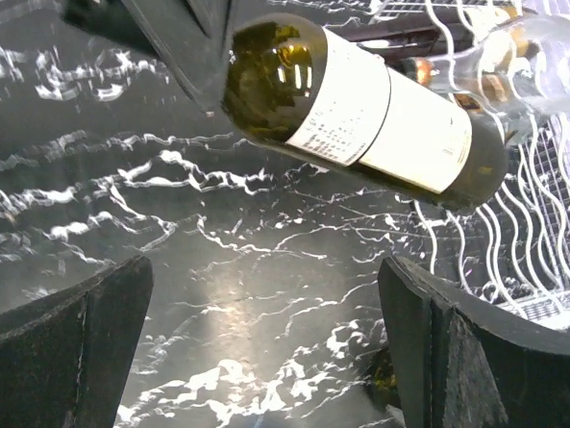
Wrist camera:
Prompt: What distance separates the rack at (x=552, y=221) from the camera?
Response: 540 mm

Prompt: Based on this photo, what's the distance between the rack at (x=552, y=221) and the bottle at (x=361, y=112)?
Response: 448 mm

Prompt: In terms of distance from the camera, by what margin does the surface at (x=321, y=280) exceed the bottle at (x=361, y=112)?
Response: 218 mm

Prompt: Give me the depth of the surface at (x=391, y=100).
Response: 232 mm

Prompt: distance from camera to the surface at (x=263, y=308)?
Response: 419 mm

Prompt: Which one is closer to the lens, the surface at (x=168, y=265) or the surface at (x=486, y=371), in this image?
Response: the surface at (x=486, y=371)

